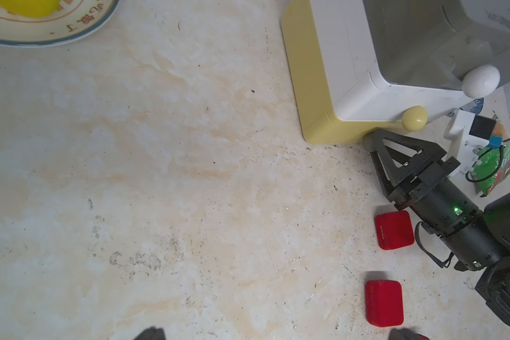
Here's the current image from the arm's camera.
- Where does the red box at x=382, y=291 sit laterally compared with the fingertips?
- right 6.6 inches
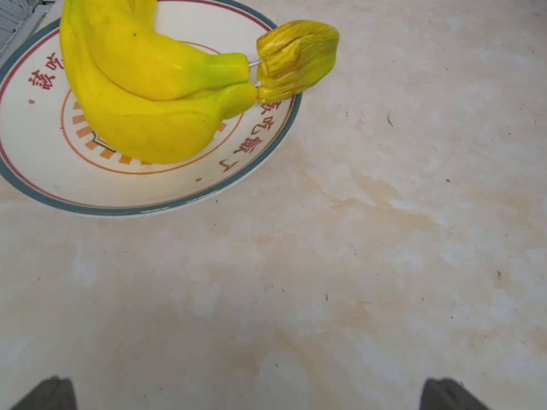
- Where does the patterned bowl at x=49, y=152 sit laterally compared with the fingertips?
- left 4.2 inches
